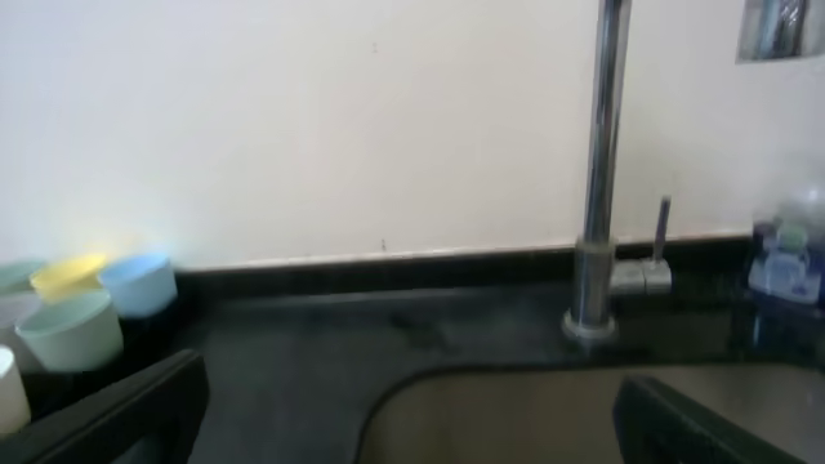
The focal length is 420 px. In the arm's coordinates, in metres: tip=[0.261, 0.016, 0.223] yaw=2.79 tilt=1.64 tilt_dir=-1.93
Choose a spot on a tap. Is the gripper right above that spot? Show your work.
Tap: pixel (598, 181)
Where the gripper would land: below the picture
Offset right in the picture ≈ 0.155 m
Offset up in the picture ≈ 0.291 m
Picture right, in the arm's axes = (cos(yaw), sin(yaw)) = (cos(2.79), sin(2.79)) = (-0.939, 0.344)
Picture up, in the arm's axes = (-sin(yaw), cos(yaw)) = (-0.344, -0.939)
Move = offset right × picture right + offset up × picture up = 0.155 × (-0.939, 0.344) + 0.291 × (-0.344, -0.939) = (-0.246, -0.220) m
New position = tip + move = (0.261, 0.016) + (-0.246, -0.220) = (0.015, -0.204) m
Distance to move = √((-0.246)² + (-0.220)²) = 0.330 m
Lined up (within 0.02 m)? 0.330 ≥ 0.02, so no
